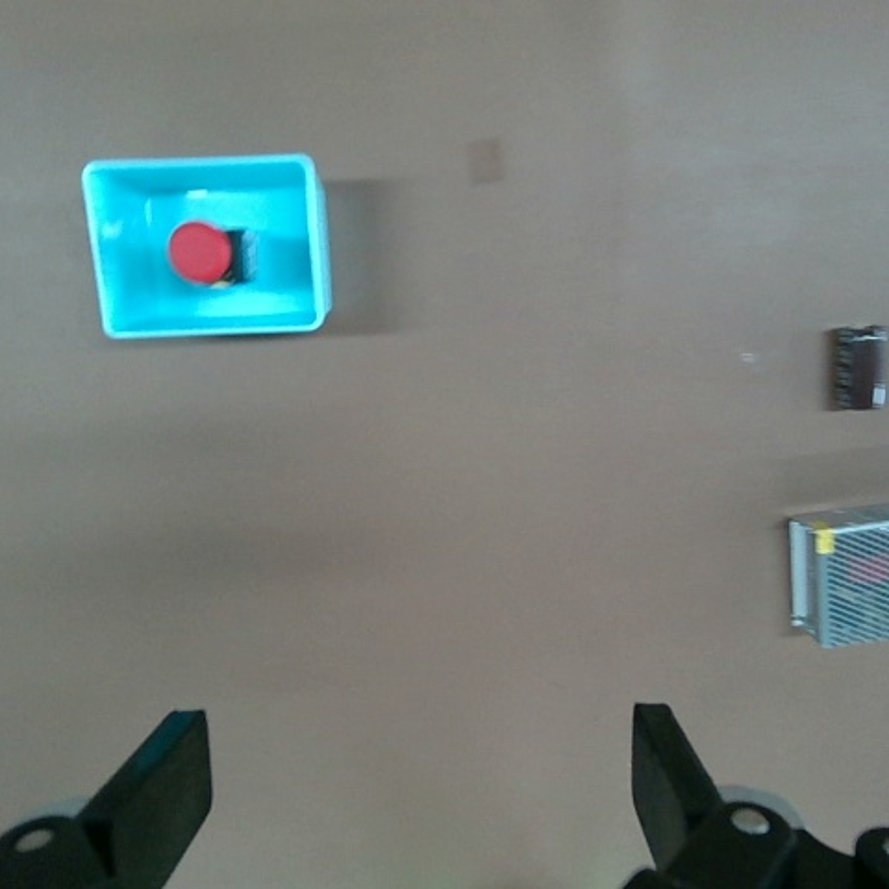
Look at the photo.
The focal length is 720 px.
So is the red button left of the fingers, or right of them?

That's left.

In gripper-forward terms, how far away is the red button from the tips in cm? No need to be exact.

Roughly 30 centimeters.

